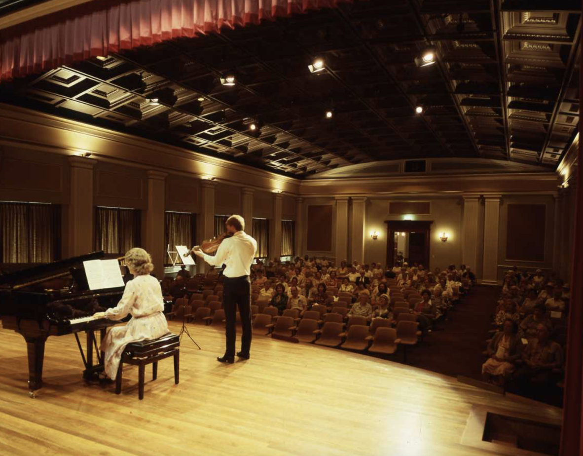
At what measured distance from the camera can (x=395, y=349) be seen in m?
6.62

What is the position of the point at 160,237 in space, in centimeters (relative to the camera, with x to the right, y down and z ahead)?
(-398, 29, 1304)

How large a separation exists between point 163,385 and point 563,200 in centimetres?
1768

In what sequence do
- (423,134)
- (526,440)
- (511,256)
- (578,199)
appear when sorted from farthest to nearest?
1. (511,256)
2. (423,134)
3. (526,440)
4. (578,199)

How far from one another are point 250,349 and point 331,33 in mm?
5545

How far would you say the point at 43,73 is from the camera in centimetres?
843

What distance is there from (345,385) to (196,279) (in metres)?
8.79

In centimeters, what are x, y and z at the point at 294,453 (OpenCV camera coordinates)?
(2, 168, 319)

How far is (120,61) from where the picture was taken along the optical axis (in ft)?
27.8

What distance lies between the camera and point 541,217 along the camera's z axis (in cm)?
1767

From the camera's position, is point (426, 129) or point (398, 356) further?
point (426, 129)

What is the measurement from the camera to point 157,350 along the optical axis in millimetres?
4191

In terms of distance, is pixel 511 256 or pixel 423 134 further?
pixel 511 256

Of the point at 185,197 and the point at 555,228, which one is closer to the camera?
the point at 185,197

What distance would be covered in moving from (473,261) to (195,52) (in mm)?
14957

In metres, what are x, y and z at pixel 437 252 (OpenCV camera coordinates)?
(6.69, 1.14, 19.70)

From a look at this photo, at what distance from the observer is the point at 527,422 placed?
12.9 feet

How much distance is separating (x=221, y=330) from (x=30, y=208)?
5.70m

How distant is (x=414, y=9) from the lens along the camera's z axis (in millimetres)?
6637

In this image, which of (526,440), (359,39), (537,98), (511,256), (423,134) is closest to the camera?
(526,440)

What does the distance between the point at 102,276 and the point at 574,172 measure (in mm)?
13326

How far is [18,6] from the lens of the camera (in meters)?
4.20

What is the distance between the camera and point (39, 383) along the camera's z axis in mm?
4191
